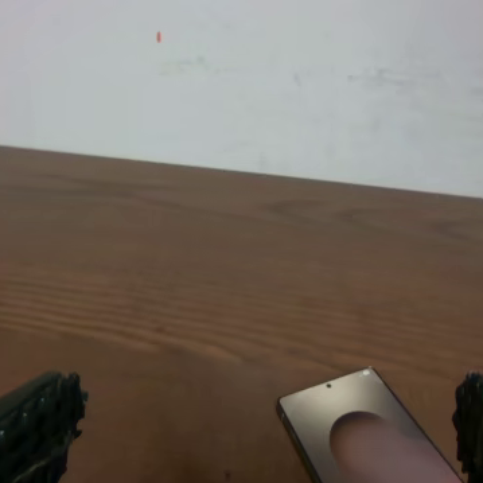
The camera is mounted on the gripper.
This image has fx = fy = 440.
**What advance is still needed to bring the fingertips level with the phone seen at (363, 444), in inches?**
approximately 4.3 inches

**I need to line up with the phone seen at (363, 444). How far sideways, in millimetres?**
56 millimetres to the right

